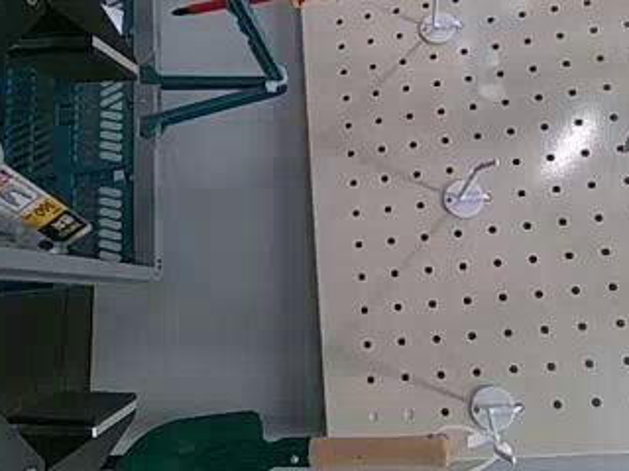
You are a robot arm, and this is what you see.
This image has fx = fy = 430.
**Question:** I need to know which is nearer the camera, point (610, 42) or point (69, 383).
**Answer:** point (610, 42)

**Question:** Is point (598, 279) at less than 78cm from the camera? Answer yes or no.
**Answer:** Yes

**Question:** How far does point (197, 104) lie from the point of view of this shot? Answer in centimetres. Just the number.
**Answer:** 34.9

